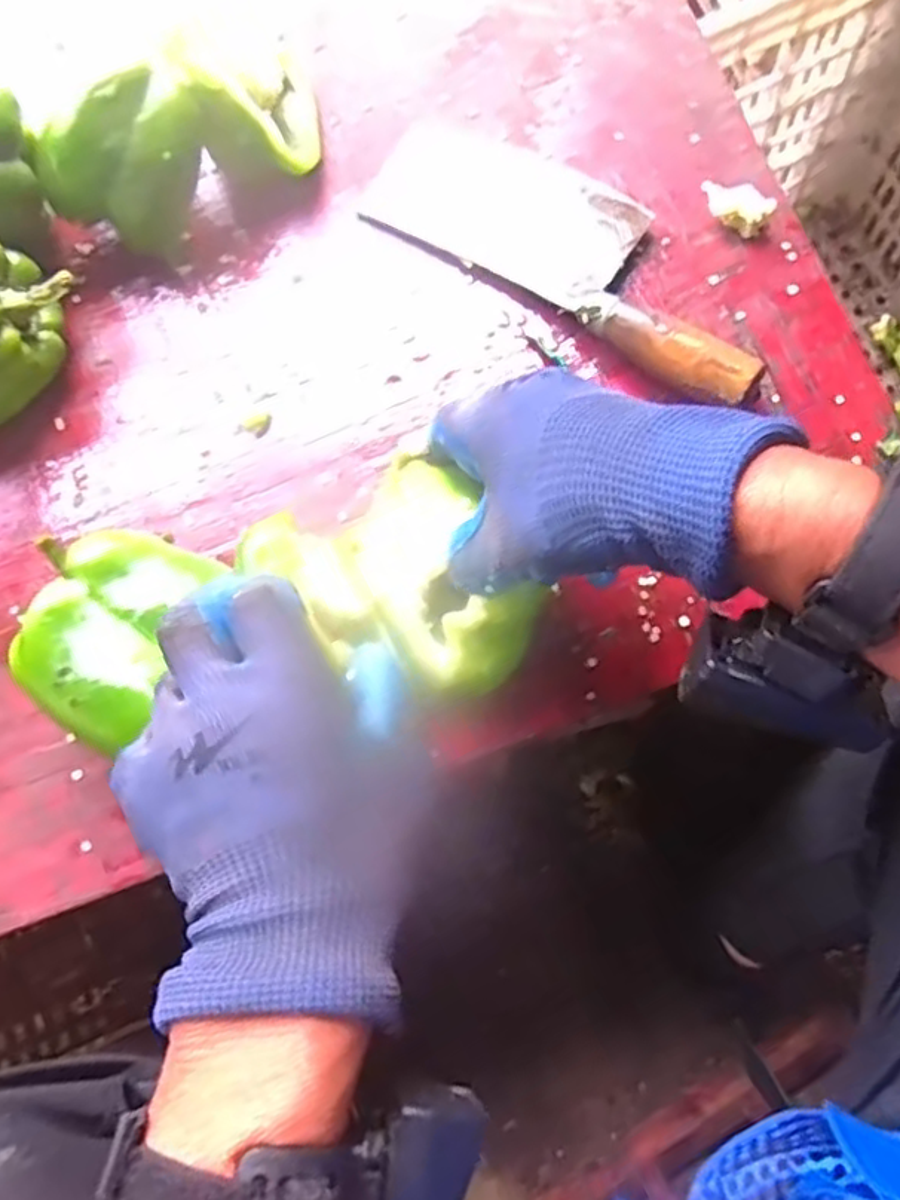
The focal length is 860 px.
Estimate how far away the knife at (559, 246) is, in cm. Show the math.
Opposite edges: (385, 159), (763, 366)
Physical size across the view ≈ 23.5 cm
Size in the image = √((763 - 385)² + (366 - 159)²) = 431 px
Depth = focal length · physical size / size in the image = 860 · 23.5 / 431 = 46.9 cm
